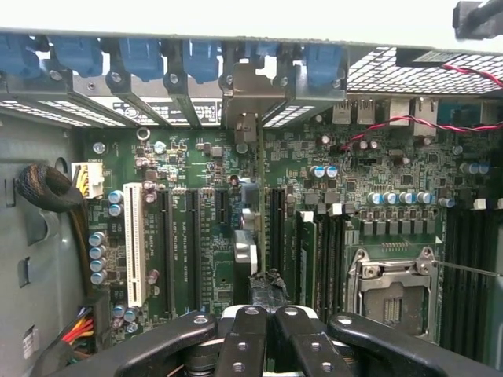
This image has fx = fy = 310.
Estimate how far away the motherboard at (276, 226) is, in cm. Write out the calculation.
True span ≈ 27.5 cm
Endpoints: (89, 226), (446, 226)
Span in the image = 446 - 89 = 357 px
Distance from the camera = focal length * true span / span in the image = 310 * 27.5 / 357 = 23.9 cm
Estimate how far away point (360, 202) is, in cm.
23.8
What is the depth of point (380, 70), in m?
0.151
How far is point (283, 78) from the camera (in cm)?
11.6
